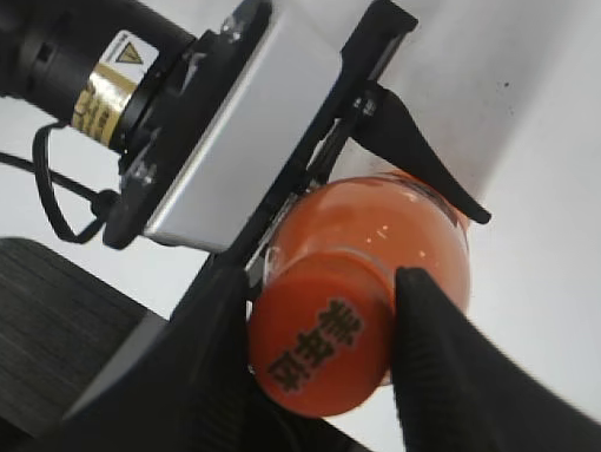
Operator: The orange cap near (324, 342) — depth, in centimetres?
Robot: That's 11.1 cm.
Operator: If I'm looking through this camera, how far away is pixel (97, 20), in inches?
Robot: 7.9 in, roughly.
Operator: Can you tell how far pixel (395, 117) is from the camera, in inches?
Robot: Somewhere near 8.7 in.
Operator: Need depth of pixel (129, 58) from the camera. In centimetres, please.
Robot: Roughly 20.2 cm.
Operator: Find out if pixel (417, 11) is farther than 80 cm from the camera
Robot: nope
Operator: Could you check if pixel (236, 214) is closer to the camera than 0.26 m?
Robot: yep
